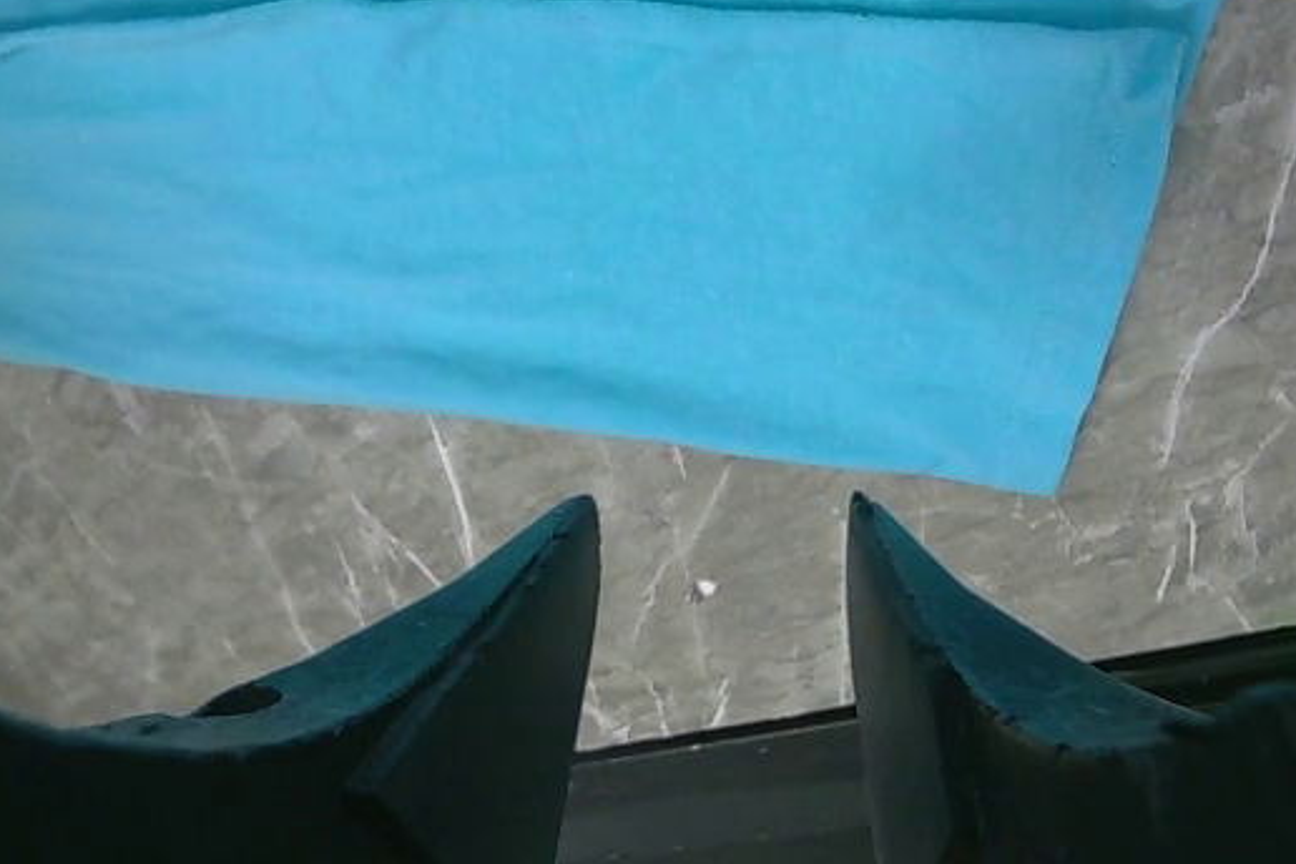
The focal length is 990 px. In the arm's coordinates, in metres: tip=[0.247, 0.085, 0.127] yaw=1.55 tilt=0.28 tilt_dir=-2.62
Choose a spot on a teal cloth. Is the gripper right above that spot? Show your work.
Teal cloth: pixel (729, 126)
Where the gripper would land: (806, 197)
Offset right in the image: about -0.018 m
Offset up in the image: about 0.017 m
Image right, in the arm's axes = (cos(yaw), sin(yaw)) = (cos(1.55), sin(1.55)) = (0.021, 1.000)
Image up, in the arm's axes = (-sin(yaw), cos(yaw)) = (-1.000, 0.021)
Move = offset right * image right + offset up * image up = -0.018 * (0.021, 1.000) + 0.017 * (-1.000, 0.021) = (-0.017, -0.018) m
Goal = tip + move = (0.247, 0.085) + (-0.017, -0.018) = (0.230, 0.067) m
Distance to move = sqrt((-0.017)^2 + (-0.018)^2) = 0.025 m
Lined up (within 0.02 m)? 0.025 >= 0.02, so no
